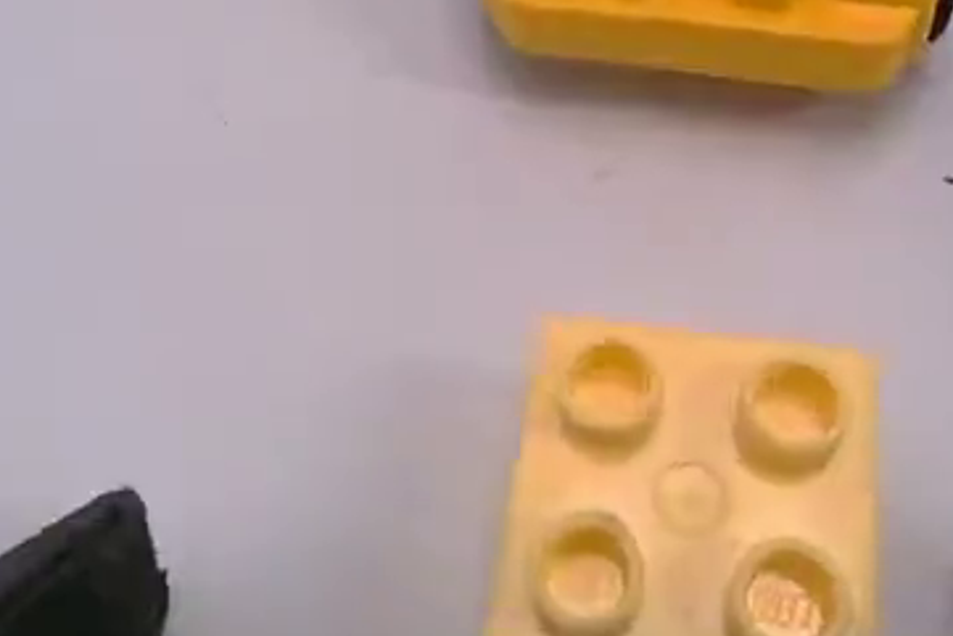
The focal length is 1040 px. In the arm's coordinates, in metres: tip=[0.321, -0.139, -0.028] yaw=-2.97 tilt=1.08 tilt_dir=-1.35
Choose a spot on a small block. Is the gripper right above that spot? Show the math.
Small block: pixel (690, 502)
Where the gripper would land: (590, 547)
Gap right in the picture ≈ 0.010 m
Gap up in the picture ≈ 0.000 m
Picture right, in the arm's axes = (cos(yaw), sin(yaw)) = (cos(-2.97), sin(-2.97)) = (-0.985, -0.171)
Picture up, in the arm's axes = (-sin(yaw), cos(yaw)) = (0.171, -0.985)
Move = gap right * picture right + gap up * picture up = 0.010 * (-0.985, -0.171) + 0.000 * (0.171, -0.985) = (-0.010, -0.002) m
Goal = tip + move = (0.321, -0.139) + (-0.010, -0.002) = (0.311, -0.141) m
Distance to move = sqrt((-0.010)^2 + (-0.002)^2) = 0.010 m
Lined up (within 0.02 m)? 0.010 < 0.02, so yes
